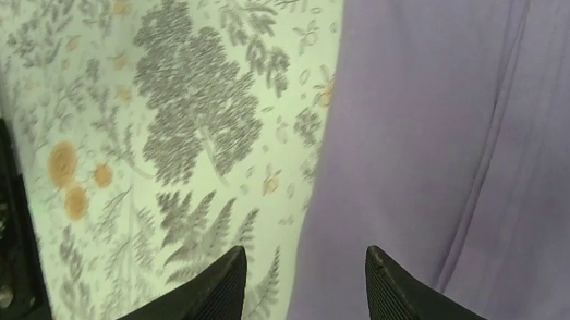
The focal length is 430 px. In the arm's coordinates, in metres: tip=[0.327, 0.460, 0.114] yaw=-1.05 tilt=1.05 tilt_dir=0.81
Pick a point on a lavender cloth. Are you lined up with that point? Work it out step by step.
Lavender cloth: at (490, 142)
Where the gripper would land if it went straight down: (385, 253)
Offset right in the picture ~ 0.057 m
Offset up in the picture ~ 0.053 m
Picture right, in the arm's axes = (cos(yaw), sin(yaw)) = (cos(-1.05), sin(-1.05)) = (0.498, -0.867)
Picture up, in the arm's axes = (-sin(yaw), cos(yaw)) = (0.867, 0.498)
Move = offset right * picture right + offset up * picture up = 0.057 * (0.498, -0.867) + 0.053 * (0.867, 0.498) = (0.074, -0.023) m
New position = tip + move = (0.327, 0.460) + (0.074, -0.023) = (0.401, 0.437) m
Distance to move = sqrt(0.074**2 + (-0.023)**2) = 0.077 m
Lined up (within 0.02 m)? 0.077 >= 0.02, so no
